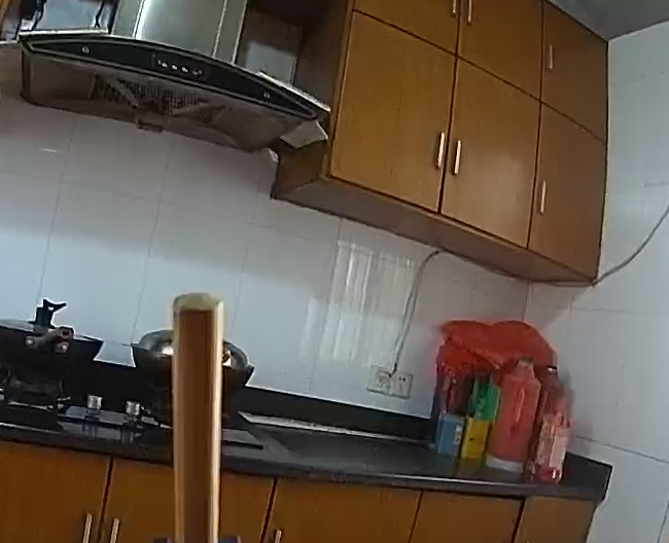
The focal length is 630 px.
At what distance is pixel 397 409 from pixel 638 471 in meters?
0.869

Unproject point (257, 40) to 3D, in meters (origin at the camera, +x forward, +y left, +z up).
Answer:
(2.023, 0.221, 0.782)

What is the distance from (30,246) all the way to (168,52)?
2.302ft

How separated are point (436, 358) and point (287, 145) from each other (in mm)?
903

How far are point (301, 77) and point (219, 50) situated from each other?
1.317 ft

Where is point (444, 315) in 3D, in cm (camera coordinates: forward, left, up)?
(228.6, -40.0, -14.7)

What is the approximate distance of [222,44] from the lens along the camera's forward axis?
1642mm

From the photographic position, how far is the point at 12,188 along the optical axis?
1.650 meters

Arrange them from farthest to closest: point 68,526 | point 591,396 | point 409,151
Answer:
point 591,396 > point 409,151 > point 68,526

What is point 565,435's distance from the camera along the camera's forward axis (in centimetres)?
188.0

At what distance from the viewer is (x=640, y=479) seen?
176.9cm

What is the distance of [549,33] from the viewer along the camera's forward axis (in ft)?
6.989

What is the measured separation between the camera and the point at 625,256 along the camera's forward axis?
207.0 centimetres

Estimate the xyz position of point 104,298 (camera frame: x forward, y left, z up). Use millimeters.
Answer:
(1749, 661, -68)

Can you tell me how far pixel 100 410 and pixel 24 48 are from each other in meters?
0.884

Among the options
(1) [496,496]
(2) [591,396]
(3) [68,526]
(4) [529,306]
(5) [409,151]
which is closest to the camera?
(3) [68,526]

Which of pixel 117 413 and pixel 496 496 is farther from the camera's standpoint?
pixel 496 496

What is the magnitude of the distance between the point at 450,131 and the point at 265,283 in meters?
0.749

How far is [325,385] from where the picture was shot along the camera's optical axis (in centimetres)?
205.4

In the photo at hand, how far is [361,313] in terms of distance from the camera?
6.985 ft

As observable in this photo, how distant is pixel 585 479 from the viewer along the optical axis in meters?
1.916

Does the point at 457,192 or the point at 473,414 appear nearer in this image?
the point at 457,192

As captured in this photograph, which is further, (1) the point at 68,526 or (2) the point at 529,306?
(2) the point at 529,306
